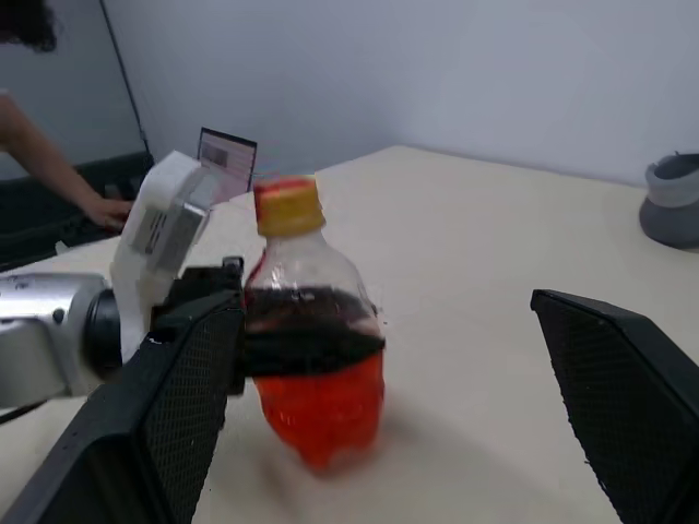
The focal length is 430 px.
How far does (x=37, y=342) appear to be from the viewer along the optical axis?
0.193 metres

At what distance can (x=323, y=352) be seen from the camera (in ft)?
0.626

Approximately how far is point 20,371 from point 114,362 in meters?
0.038

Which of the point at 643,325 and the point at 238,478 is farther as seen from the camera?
the point at 238,478

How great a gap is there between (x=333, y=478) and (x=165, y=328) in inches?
8.19

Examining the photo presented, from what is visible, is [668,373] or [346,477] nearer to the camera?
[668,373]

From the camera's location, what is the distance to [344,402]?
0.679 feet

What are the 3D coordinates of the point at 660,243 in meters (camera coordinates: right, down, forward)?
(0.326, -0.021, 0.438)

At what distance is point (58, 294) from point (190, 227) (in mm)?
89

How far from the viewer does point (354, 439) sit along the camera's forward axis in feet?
0.748

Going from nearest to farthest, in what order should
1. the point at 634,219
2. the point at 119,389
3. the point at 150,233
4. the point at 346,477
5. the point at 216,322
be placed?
the point at 119,389
the point at 216,322
the point at 150,233
the point at 346,477
the point at 634,219

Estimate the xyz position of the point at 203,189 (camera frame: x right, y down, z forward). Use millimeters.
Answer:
(-56, -29, 169)

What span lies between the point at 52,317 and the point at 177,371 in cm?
16.5

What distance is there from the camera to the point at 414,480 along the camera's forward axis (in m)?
0.242

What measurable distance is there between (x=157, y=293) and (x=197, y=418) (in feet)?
0.382

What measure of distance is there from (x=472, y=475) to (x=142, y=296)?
0.199 meters

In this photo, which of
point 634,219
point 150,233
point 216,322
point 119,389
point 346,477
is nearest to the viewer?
point 119,389

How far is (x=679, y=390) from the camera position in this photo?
0.061 m

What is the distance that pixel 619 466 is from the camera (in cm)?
7.2

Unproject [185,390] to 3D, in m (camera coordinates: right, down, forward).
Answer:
(-0.026, 0.021, 0.070)

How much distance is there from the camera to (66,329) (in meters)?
0.194

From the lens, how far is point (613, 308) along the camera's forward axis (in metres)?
0.082

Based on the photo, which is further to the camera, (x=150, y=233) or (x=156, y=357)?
(x=150, y=233)
